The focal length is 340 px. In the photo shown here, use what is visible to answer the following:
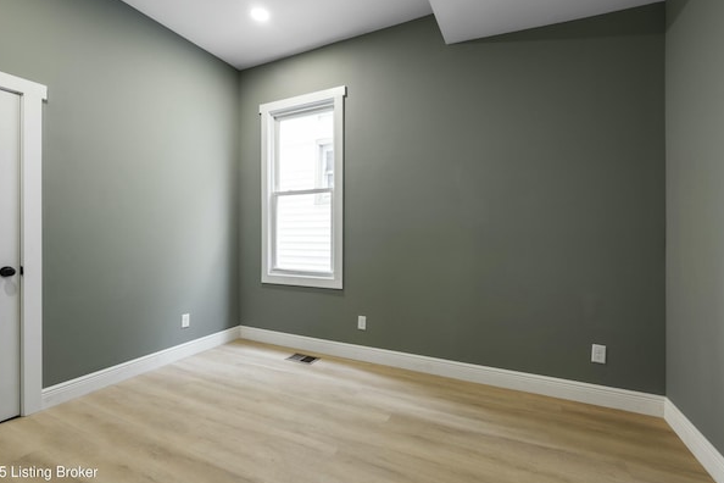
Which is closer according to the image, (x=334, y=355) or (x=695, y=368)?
(x=695, y=368)

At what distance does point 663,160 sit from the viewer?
2250 mm

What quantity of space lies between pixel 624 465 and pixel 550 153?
1920mm

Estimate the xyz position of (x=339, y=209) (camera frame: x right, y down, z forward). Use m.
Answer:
(-0.22, -0.31, 3.23)

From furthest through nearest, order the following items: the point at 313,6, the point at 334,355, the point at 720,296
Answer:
1. the point at 334,355
2. the point at 313,6
3. the point at 720,296

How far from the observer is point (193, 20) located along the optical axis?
2.88 m

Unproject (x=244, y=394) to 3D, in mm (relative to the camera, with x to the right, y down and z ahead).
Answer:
(-862, 1115, 2481)

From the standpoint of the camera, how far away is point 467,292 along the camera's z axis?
277cm

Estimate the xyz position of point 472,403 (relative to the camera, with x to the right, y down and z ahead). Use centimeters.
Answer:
(76, 112, 241)

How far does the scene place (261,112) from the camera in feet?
11.9

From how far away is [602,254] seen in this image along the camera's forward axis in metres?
2.39

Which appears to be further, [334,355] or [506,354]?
[334,355]

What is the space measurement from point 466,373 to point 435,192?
1491mm

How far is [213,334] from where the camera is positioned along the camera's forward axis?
351 centimetres

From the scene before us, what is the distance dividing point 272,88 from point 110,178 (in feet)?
5.98

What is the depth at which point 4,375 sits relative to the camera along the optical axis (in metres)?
2.03

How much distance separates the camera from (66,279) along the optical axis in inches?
91.6

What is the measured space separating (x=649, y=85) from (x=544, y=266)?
4.42ft

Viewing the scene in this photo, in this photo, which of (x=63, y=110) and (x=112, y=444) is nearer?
(x=112, y=444)

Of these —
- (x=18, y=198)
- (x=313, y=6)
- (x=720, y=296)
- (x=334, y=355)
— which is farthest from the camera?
(x=334, y=355)

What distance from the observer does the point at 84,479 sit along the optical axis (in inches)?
62.4

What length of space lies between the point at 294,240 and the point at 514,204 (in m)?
2.12

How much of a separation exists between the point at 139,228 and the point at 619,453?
3.61 meters
